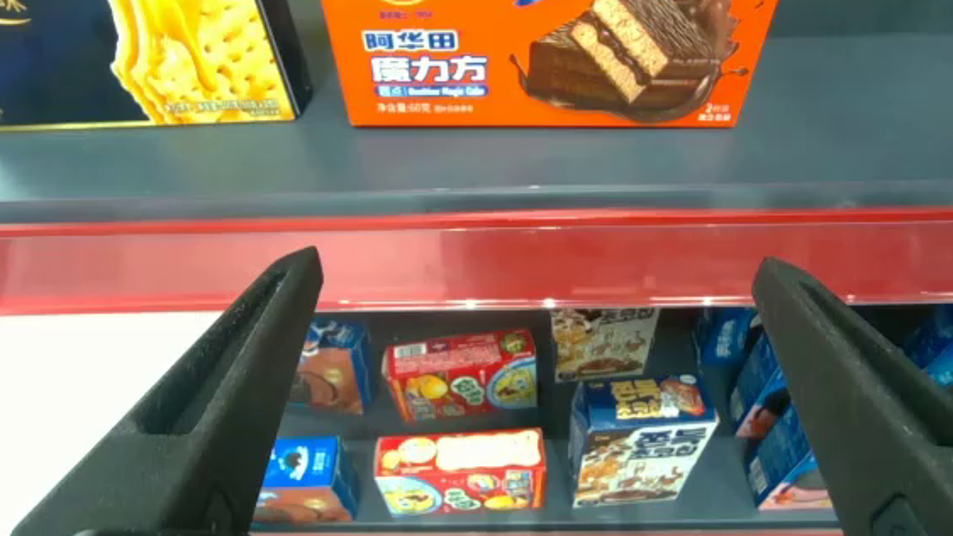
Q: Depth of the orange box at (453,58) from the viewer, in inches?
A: 9.0 inches
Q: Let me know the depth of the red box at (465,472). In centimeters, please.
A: 46.2 centimeters
